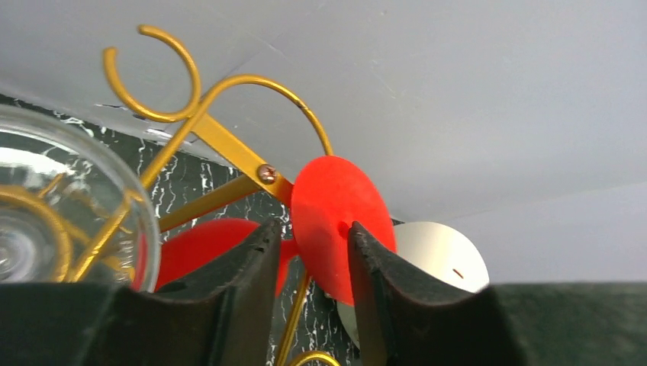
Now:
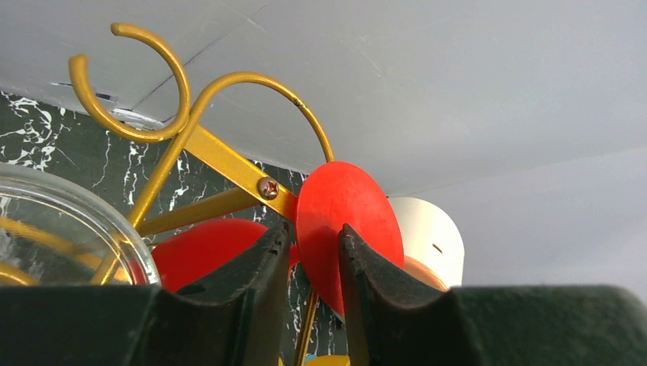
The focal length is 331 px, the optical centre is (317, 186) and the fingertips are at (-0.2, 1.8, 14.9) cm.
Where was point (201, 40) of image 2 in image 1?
[227, 65]
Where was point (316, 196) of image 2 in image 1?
[312, 186]
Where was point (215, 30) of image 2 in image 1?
[239, 55]
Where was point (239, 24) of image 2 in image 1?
[261, 50]
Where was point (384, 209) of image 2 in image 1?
[375, 200]
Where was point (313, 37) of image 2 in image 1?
[328, 61]
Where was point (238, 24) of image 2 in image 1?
[259, 49]
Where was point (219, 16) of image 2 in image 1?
[242, 42]
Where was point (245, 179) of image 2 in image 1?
[245, 164]
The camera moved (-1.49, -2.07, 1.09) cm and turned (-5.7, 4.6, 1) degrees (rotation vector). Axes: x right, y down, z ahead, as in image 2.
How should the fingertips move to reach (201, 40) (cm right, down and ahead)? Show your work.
Same point in image 1: (227, 65)
Lens distortion: small
Without the rotation = (227, 65) rotated by (5.7, -4.6, -1) degrees = (191, 24)
Disparity in y = 24 - 40 = -16 px
Pixels from centre = 24 - 186 = -162 px
Depth = (focal length * move down - pixels from centre * move ahead) / disparity = (331 * (-2.07) - (-162) * 1.09) / (-16) = (-685.17 - (-176.58)) / (-16) = -508.59 / (-16) = 31.8 cm
Right of the camera = (x - centre x) * depth / focal length = (201 - 317) * 31.8 / 331 = -11.1 cm
Down from the camera = (y - centre y) * depth / focal length = (40 - 186) * 31.8 / 331 = -14.0 cm
Offset = (right, down, depth) - fingertips = (-11.1, -14.0, 31.8) - (-0.2, 1.8, 14.9) = (-10.9, -15.8, 16.9) cm
Between the fingers? no
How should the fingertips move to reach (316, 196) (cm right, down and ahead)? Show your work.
Same point in image 1: (312, 186)
Lens distortion: small
Without the rotation = (312, 186) rotated by (5.7, -4.6, -1) degrees = (285, 153)
Disparity in y = 153 - 196 = -43 px
Pixels from centre = 153 - 186 = -33 px
Depth = (focal length * move down - pixels from centre * move ahead) / disparity = (331 * (-2.07) - (-33) * 1.09) / (-43) = (-685.17 - (-35.97)) / (-43) = -649.2 / (-43) = 15.1 cm
Right of the camera = (x - centre x) * depth / focal length = (316 - 317) * 15.1 / 331 = 0.0 cm
Down from the camera = (y - centre y) * depth / focal length = (196 - 186) * 15.1 / 331 = 0.5 cm
Offset = (right, down, depth) - fingertips = (0.0, 0.5, 15.1) - (-0.2, 1.8, 14.9) = (0.2, -1.3, 0.2) cm
Between the fingers? maybe
